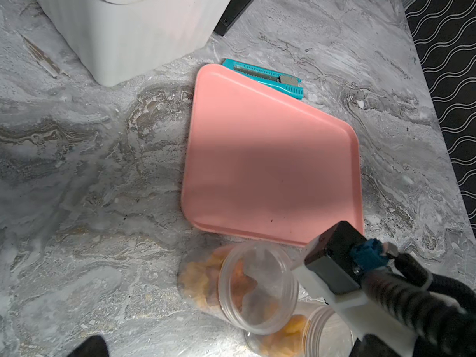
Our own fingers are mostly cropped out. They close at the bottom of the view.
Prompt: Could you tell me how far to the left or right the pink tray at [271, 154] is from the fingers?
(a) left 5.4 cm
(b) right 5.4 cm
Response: b

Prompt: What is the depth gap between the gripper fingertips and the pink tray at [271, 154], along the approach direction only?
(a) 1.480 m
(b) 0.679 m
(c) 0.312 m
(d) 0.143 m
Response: c

